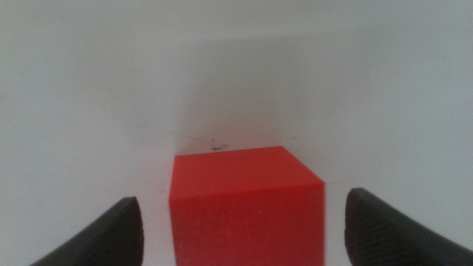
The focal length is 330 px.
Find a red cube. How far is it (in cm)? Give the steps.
Location: (247, 196)
Edge pixels: (170, 206), (324, 206)
Apparent size = 324 - 170 = 154 px
Actual size: about 5.2 cm
Distance = focal length * actual size / apparent size = 330 * 5.2 / 154 = 11.1 cm
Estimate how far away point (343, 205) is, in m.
0.16
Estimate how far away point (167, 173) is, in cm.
14.3
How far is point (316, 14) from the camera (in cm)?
14.0
